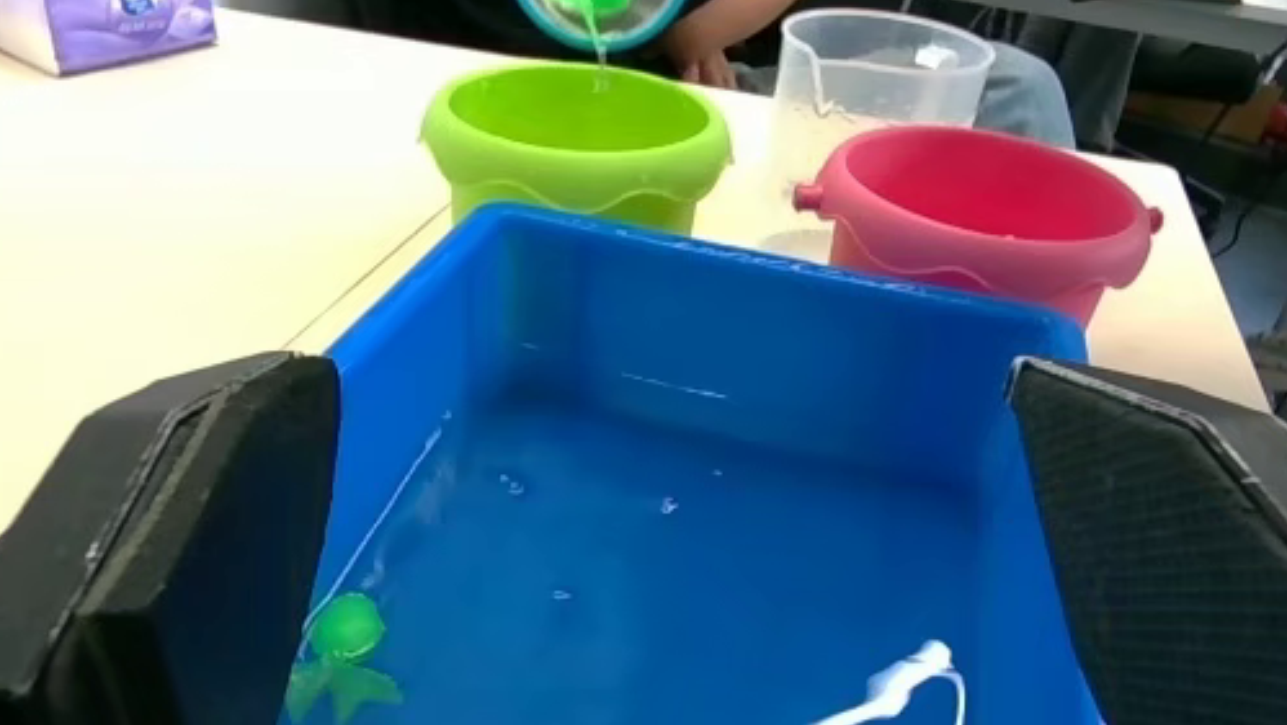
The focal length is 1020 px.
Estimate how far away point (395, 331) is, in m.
0.265
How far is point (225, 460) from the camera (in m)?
0.067
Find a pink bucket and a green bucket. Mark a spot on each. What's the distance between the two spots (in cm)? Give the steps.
Pink bucket: pixel (1030, 220), depth ~ 40.2 cm
Green bucket: pixel (607, 168), depth ~ 33.8 cm
Offset in the image plane ~ 16.8 cm
Depth offset = 40.2 - 33.8 = 6.4 cm
Straight-line distance = sqrt(offset in the image plane**2 + depth offset**2) = sqrt(16.8**2 + 6.4**2) = 18.0 cm
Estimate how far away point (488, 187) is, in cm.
34.5
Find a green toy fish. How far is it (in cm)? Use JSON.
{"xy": [349, 628], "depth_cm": 24.5}
